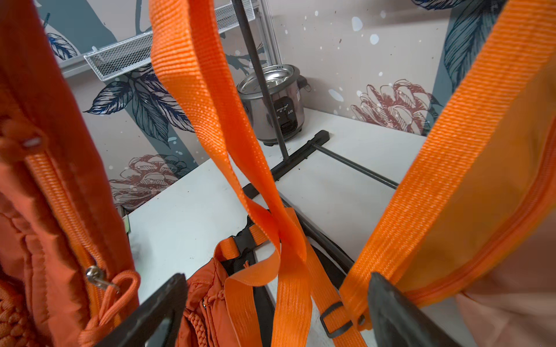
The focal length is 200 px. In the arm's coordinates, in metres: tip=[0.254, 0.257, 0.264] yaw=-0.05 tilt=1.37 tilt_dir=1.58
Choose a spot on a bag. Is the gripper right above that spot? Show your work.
Bag: pixel (62, 233)
Spot straight below the gripper: below the image
Offset right in the image ≈ -0.107 m
Offset up in the image ≈ 0.017 m
Image right, in the arm's axes = (cos(yaw), sin(yaw)) = (cos(-0.05), sin(-0.05)) = (0.999, -0.050)
Image up, in the arm's axes = (-sin(yaw), cos(yaw)) = (0.050, 0.999)
Move = offset right · image right + offset up · image up = -0.107 · (0.999, -0.050) + 0.017 · (0.050, 0.999) = (-0.106, 0.022) m
Goal = tip + move = (0.254, 0.257) + (-0.106, 0.022) = (0.148, 0.279) m
Length of the move = √((-0.106)² + 0.022²) = 0.108 m
Lined up (within 0.02 m)? 0.108 ≥ 0.02, so no
